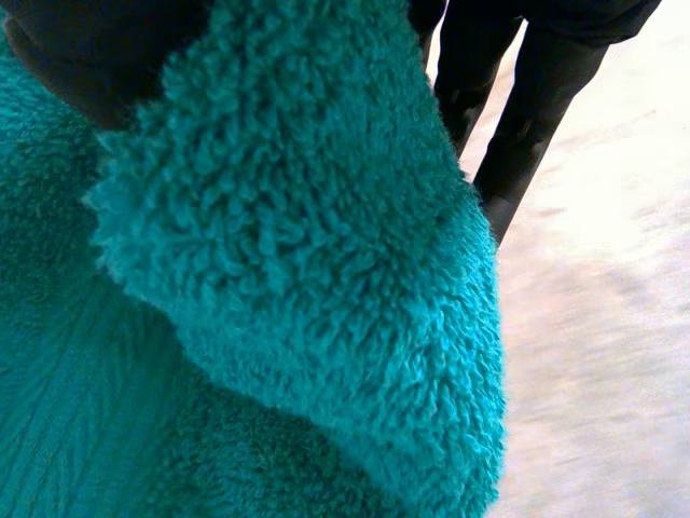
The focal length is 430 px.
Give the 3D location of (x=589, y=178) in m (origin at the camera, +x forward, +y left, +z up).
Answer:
(0.551, -0.324, 0.100)

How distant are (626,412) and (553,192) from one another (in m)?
0.272

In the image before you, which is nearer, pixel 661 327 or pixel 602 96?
pixel 661 327

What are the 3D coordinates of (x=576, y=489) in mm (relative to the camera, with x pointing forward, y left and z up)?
(438, -245, -244)

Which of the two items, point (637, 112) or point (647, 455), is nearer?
point (647, 455)

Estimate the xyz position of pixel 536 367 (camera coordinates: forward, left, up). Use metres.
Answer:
(0.483, -0.223, -0.128)

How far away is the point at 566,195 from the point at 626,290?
13.7cm

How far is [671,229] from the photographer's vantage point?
516mm

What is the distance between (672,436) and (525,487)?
163mm

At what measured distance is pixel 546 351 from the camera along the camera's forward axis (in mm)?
487

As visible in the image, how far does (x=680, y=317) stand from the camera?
0.481m

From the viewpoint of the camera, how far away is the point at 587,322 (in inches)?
19.38

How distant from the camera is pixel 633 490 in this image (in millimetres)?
432

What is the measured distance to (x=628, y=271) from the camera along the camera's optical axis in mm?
506

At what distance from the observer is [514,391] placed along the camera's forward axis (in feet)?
1.567

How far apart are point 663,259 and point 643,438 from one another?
0.209 metres

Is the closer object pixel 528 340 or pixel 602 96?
pixel 528 340

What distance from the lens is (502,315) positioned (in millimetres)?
518

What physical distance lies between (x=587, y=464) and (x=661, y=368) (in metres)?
0.137

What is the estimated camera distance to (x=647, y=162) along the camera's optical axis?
1.797ft

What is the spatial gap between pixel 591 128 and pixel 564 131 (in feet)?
0.116
